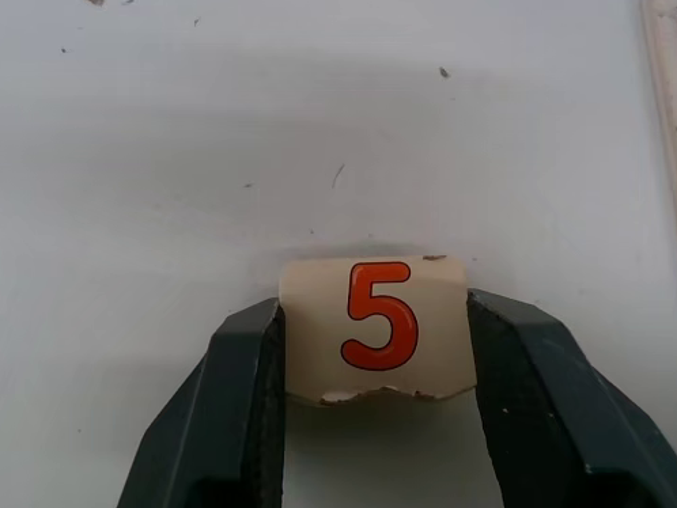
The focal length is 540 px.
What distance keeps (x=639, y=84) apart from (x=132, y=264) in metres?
0.14

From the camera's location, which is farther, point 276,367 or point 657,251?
point 657,251

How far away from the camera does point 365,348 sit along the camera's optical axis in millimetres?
94

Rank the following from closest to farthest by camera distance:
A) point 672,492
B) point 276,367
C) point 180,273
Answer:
point 672,492
point 276,367
point 180,273

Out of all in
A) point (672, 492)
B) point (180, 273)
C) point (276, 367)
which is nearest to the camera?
point (672, 492)

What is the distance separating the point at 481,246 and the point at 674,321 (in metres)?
0.04

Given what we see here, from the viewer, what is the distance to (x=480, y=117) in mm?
136

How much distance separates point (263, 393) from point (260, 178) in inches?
2.49

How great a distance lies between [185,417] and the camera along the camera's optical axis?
0.07 meters

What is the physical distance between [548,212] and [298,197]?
58 mm

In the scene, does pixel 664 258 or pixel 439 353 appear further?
pixel 664 258

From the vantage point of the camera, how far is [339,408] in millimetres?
103

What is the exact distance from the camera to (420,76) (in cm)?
13.9

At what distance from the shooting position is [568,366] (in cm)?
7.0

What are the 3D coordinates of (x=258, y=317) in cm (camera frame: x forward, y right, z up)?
(8.9, -1.3, -1.0)

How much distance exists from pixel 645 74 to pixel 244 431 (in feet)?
0.48

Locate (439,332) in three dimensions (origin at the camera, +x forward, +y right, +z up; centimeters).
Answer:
(9.6, 1.8, -1.4)

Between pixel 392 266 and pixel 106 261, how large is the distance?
5.8 cm

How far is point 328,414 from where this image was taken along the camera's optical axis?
10.2 centimetres

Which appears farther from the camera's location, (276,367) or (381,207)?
(381,207)

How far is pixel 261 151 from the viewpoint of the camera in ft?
0.41

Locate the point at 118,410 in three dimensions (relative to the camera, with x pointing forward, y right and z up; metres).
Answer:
(0.096, -0.040, -0.029)

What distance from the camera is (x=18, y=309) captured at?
10.1 cm
